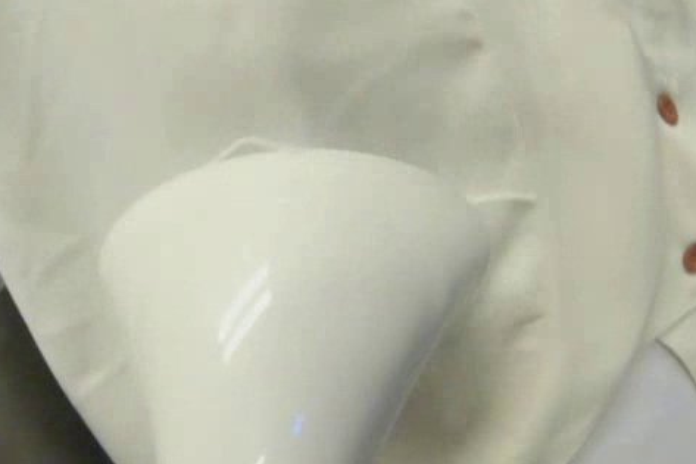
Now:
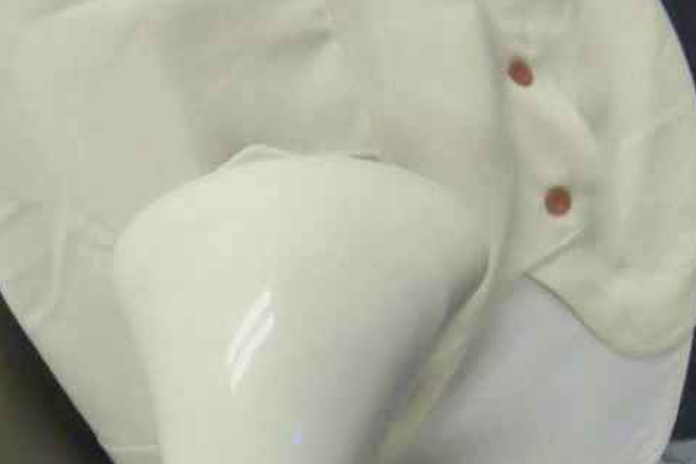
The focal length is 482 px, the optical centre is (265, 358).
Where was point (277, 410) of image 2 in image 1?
moved
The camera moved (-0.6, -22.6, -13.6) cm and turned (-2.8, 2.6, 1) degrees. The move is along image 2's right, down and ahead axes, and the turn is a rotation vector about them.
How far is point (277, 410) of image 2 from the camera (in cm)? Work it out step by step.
In image 1: it moved, so can't triangulate
Estimated depth ≈ 10.2 cm
